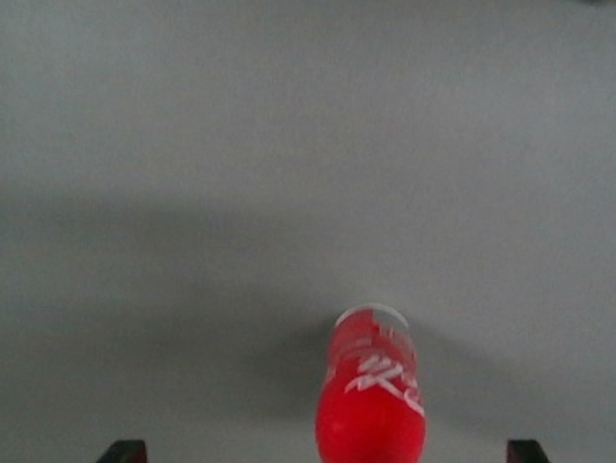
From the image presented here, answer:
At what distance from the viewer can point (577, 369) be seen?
385 millimetres

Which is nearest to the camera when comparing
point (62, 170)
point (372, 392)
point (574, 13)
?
point (372, 392)

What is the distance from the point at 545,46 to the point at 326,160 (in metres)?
0.142

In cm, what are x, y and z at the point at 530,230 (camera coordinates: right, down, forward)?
(13.5, -0.1, 37.1)

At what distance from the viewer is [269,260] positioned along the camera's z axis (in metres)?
0.390

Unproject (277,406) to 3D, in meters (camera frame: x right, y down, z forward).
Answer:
(-0.019, 0.114, 0.408)

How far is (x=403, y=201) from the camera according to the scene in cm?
37.5

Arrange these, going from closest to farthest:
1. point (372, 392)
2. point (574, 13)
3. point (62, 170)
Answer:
point (372, 392) < point (574, 13) < point (62, 170)

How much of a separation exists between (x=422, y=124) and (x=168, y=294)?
188 millimetres

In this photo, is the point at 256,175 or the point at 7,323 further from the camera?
the point at 7,323

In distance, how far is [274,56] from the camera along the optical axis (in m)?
0.366

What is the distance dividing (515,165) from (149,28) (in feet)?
0.747

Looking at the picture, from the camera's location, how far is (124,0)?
14.48 inches

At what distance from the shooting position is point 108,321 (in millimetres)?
407

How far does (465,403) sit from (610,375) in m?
0.094

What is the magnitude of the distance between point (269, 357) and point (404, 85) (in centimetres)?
18.8

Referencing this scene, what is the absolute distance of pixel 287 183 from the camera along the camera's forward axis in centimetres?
37.9

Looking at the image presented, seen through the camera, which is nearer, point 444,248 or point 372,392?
point 372,392

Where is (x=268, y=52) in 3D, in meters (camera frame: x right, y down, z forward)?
(-0.022, -0.103, 0.366)

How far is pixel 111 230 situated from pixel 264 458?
0.178m

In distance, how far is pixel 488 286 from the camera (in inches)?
14.96

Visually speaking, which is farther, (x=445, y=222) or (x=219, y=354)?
(x=219, y=354)

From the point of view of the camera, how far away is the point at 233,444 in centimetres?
41.7
